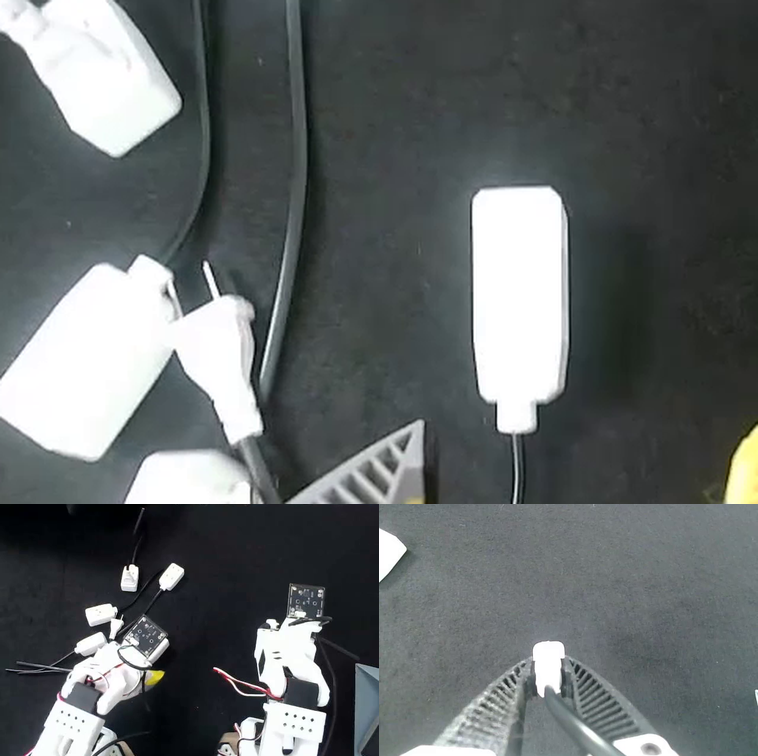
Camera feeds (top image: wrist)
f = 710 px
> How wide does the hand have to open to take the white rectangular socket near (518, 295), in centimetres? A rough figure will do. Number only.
2
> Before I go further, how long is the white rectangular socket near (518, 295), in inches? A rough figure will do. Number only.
2
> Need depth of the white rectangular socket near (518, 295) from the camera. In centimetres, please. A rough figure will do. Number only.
17
